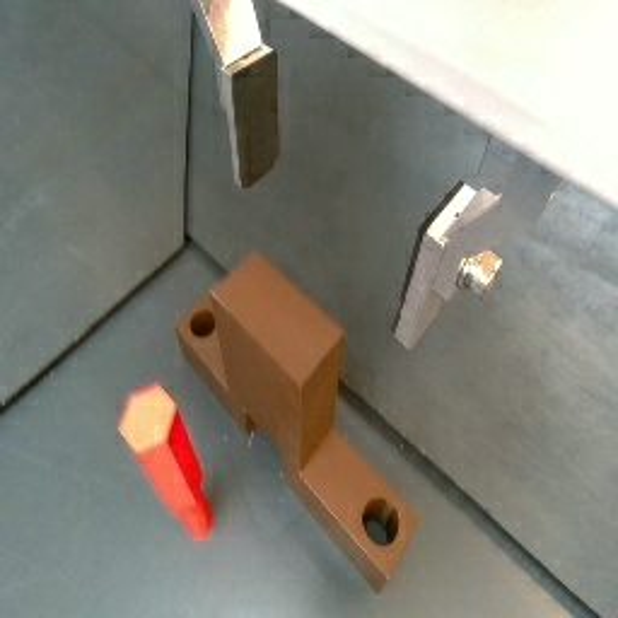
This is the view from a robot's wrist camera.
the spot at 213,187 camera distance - 32.7 cm
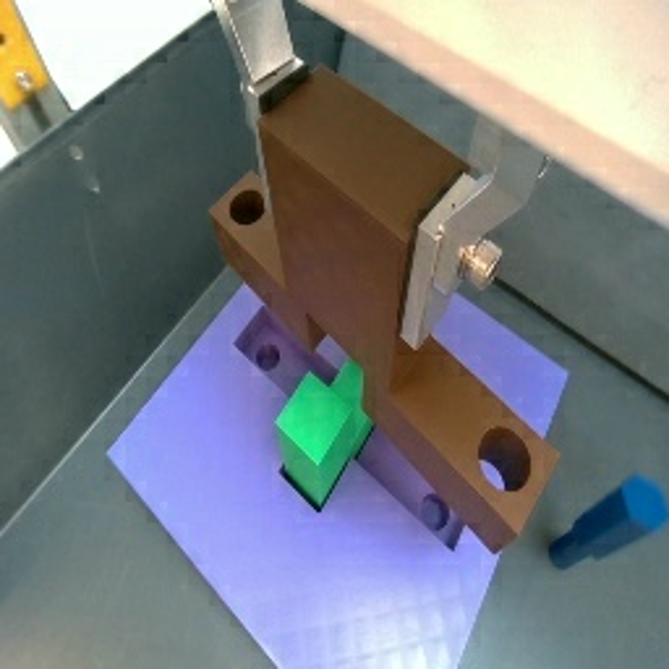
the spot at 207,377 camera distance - 29.1 cm
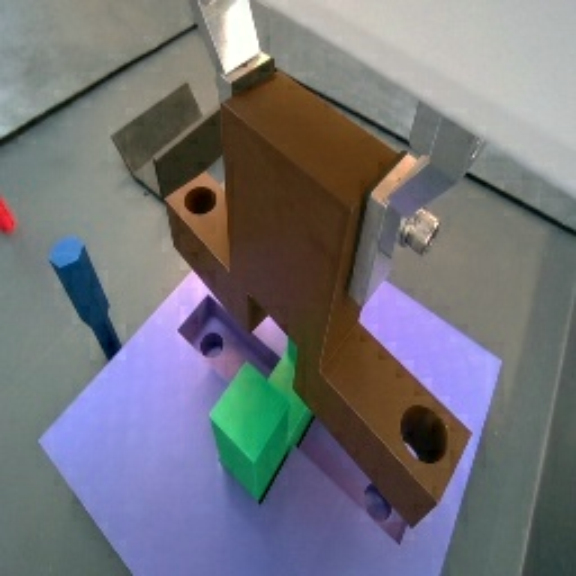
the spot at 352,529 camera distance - 20.4 cm
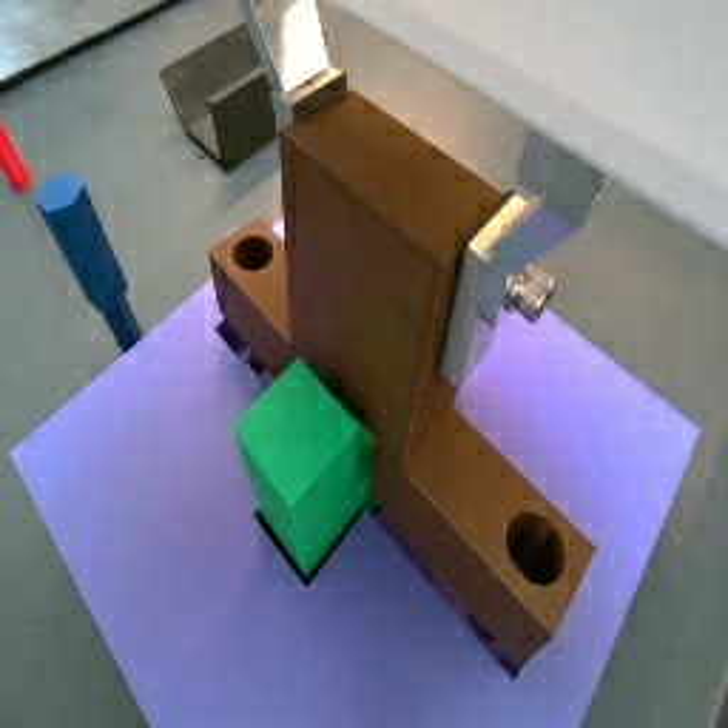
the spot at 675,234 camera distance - 34.7 cm
